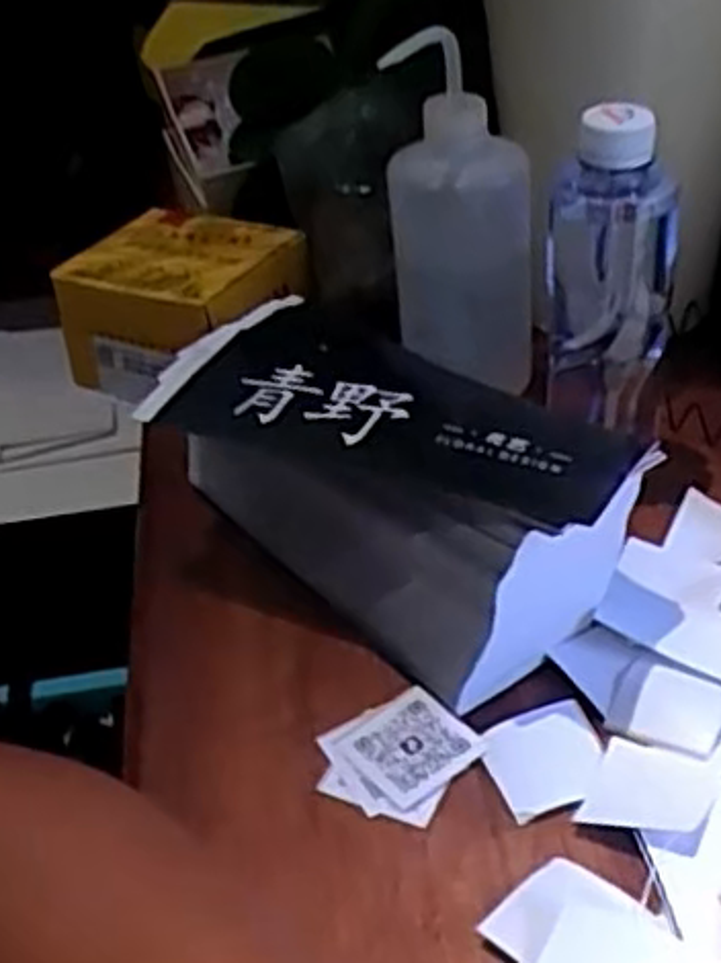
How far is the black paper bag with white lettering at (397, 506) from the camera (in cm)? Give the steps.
Opposite edges: (214, 330), (586, 624)
Actual span ~ 20.6 cm
Span in the image = sqrt((586 - 214)**2 + (624 - 330)**2) = 474 px
Focal length ~ 1170 px
Distance = focal length * actual span / span in the image = 1170 * 20.6 / 474 = 50.8 cm
